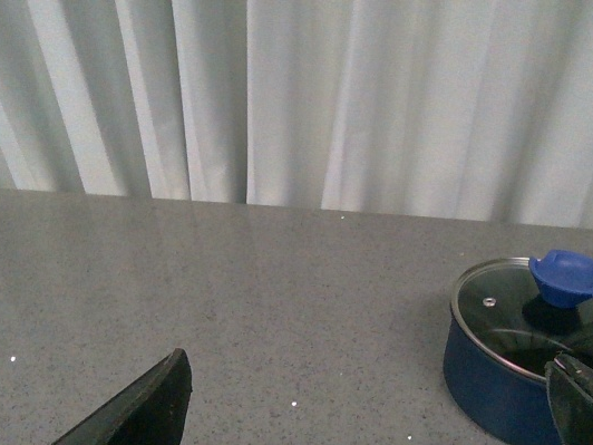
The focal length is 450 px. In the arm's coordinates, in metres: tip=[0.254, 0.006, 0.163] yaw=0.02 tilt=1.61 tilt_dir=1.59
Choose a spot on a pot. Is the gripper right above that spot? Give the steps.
Pot: pixel (503, 390)
Going straight down, the gripper lands: below the image
Error right in the image ≈ 0.135 m
Error up in the image ≈ 0.182 m
Image right, in the arm's axes = (cos(yaw), sin(yaw)) = (cos(0.02), sin(0.02)) = (1.000, 0.020)
Image up, in the arm's axes = (-sin(yaw), cos(yaw)) = (-0.020, 1.000)
Move = error right × image right + error up × image up = 0.135 × (1.000, 0.020) + 0.182 × (-0.020, 1.000) = (0.131, 0.185) m
Target = tip + move = (0.254, 0.006) + (0.131, 0.185) = (0.385, 0.191) m
Length of the move = √(0.131² + 0.185²) = 0.227 m
Lined up (within 0.02 m)? 0.227 ≥ 0.02, so no
